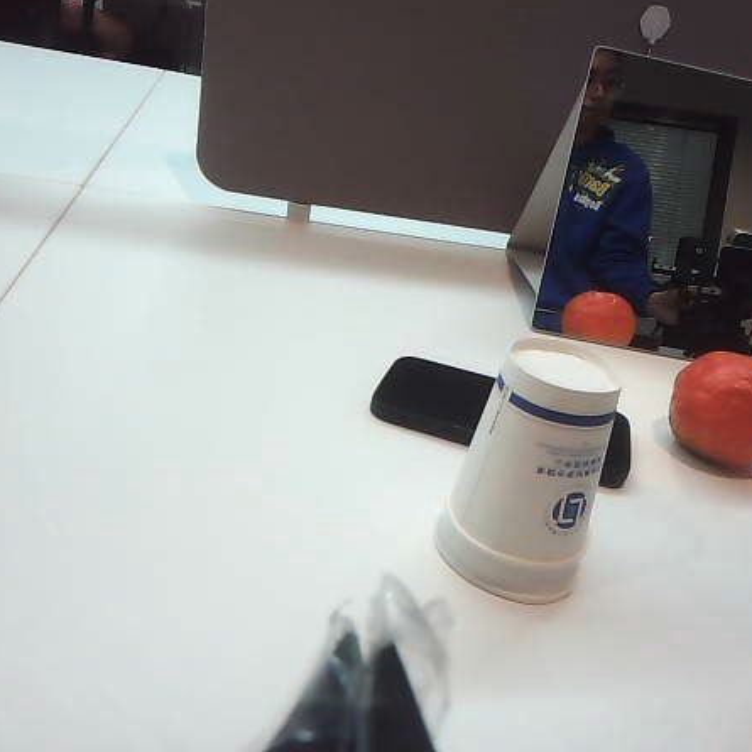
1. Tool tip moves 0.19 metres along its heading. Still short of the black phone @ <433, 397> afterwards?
yes
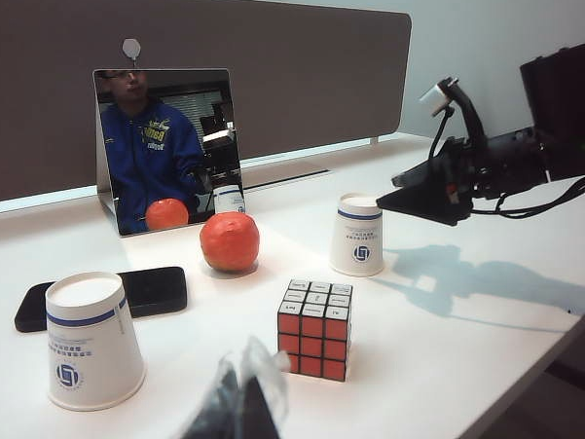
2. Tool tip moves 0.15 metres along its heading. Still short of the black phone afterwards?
yes
